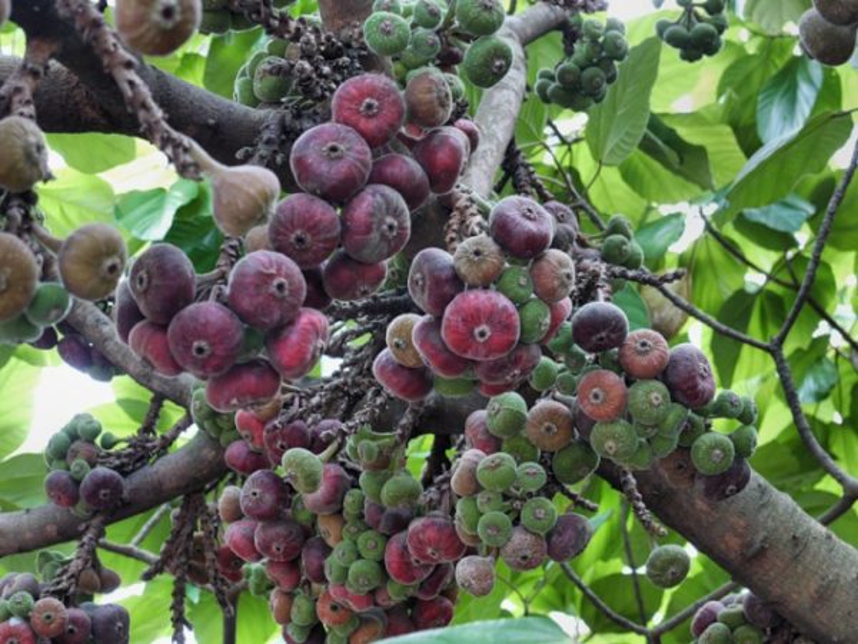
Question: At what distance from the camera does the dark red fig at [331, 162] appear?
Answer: Approximately 81.3 centimeters

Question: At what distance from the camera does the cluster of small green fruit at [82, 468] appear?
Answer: Approximately 116.3 centimeters

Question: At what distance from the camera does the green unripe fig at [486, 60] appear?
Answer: Approximately 94.3 centimeters

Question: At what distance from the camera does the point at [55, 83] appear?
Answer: Approximately 92.1 centimeters

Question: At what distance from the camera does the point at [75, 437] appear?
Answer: Approximately 120.0 centimeters

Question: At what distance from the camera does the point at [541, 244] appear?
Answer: Approximately 84.7 centimeters

